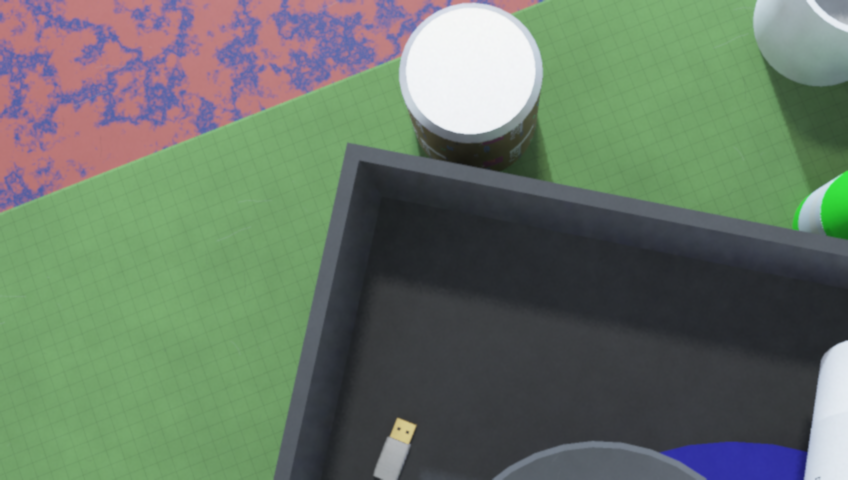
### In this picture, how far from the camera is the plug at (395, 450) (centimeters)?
70.0 cm.

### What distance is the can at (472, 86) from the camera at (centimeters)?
62.2 cm.

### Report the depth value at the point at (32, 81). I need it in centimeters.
167.2 cm.

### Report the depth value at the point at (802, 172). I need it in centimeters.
71.6 cm.

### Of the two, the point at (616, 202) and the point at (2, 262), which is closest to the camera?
The point at (616, 202).

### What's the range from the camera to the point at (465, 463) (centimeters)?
70.4 cm.

